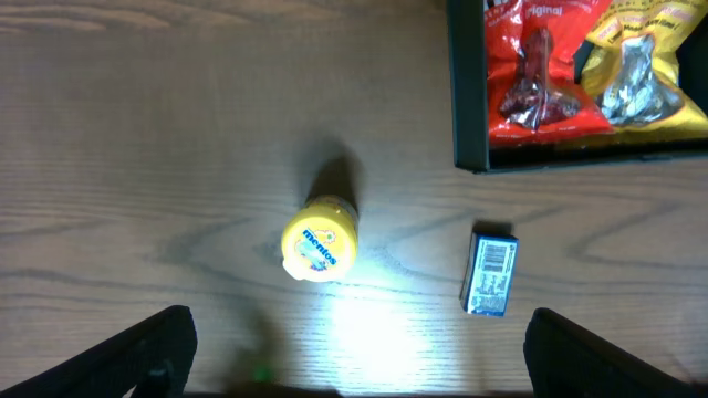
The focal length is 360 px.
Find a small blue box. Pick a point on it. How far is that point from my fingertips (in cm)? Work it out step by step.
Where the fingertips would meet: pixel (353, 326), depth ≈ 9.5 cm
Small blue box: pixel (492, 249), depth ≈ 32.9 cm
Forward = object depth - fingertip depth = 32.9 - 9.5 = 23.4 cm
Right of the fingertips ≈ 12.6 cm
Down from the fingertips ≈ 1.2 cm
Straight-line distance = √(forward² + right² + down²) = √(23.4² + 12.6² + 1.2²) = 26.6 cm
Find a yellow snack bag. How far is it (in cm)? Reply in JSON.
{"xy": [637, 34], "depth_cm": 27.3}
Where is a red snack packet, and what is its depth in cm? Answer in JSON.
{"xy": [544, 111], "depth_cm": 28.0}
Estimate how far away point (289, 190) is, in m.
0.347
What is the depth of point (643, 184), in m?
0.340
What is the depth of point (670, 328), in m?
0.362
